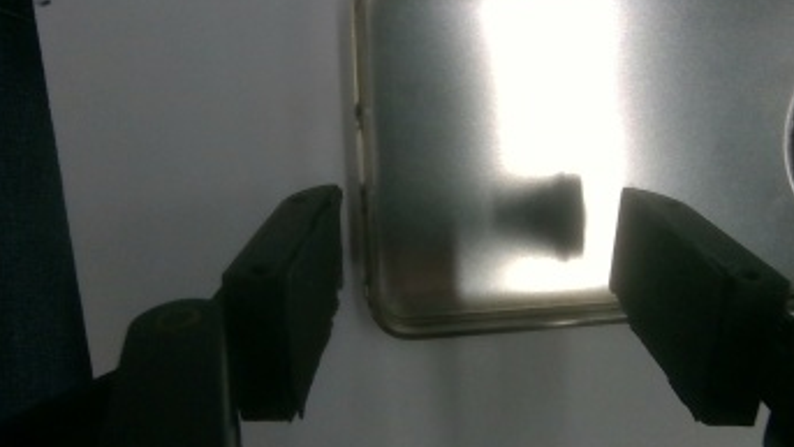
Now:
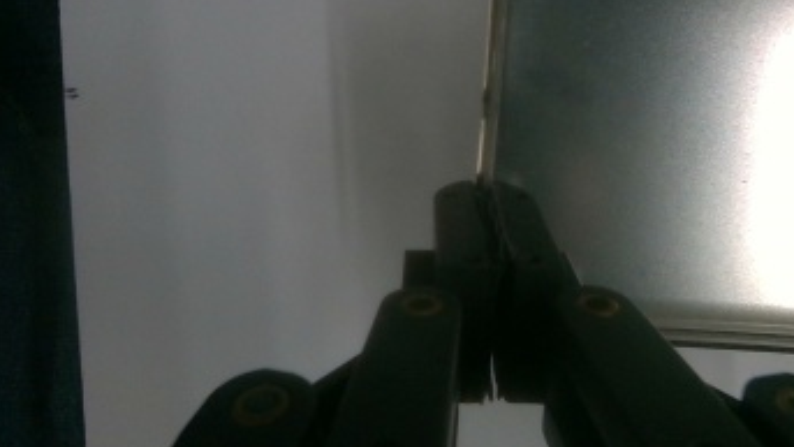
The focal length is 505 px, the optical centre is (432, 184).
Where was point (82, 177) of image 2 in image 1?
[71, 115]
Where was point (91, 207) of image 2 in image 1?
[86, 153]
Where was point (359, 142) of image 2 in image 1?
[422, 62]
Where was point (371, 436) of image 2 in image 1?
on the gripper
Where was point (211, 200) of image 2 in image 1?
[230, 143]
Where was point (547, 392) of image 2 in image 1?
on the gripper
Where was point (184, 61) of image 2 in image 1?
out of view
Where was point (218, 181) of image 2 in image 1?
[238, 119]
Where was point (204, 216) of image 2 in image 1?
[223, 164]
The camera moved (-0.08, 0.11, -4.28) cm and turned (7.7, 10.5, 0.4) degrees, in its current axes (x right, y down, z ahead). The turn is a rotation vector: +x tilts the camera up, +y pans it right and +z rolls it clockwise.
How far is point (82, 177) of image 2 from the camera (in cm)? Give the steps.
Match in image 1: (71, 115)
Lens distortion: small
Without the rotation = (71, 115) rotated by (-7.7, -10.5, -0.4) degrees = (-87, 181)
Parallax in x = -87 - 82 = -169 px
Pixels from centre = -87 - 432 = -519 px
Depth = (focal length * move right - pixels from centre * move ahead) / parallax = (505 * (-0.08) - (-519) * (-4.28)) / (-169) = (-40.4 - 2221.32) / (-169) = -2261.72 / (-169) = 13.4 cm
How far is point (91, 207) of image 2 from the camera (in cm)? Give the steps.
Match in image 1: (86, 153)
Lens distortion: small
Without the rotation = (86, 153) rotated by (-7.7, -10.5, -0.4) degrees = (-72, 225)
Parallax in x = -72 - 91 = -163 px
Pixels from centre = -72 - 432 = -504 px
Depth = (focal length * move right - pixels from centre * move ahead) / parallax = (505 * (-0.08) - (-504) * (-4.28)) / (-163) = (-40.4 - 2157.12) / (-163) = -2197.52 / (-163) = 13.5 cm
